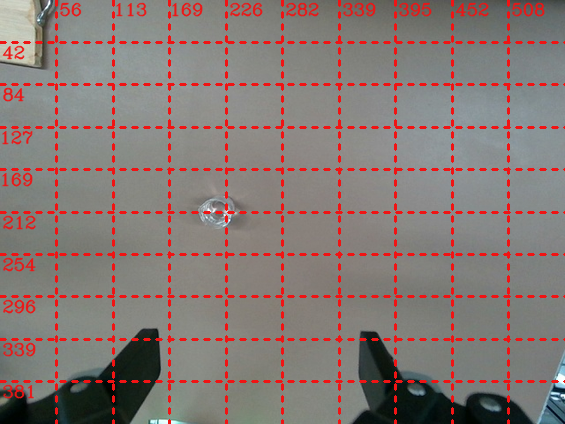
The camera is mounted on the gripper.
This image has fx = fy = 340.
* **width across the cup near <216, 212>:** 6.2 cm
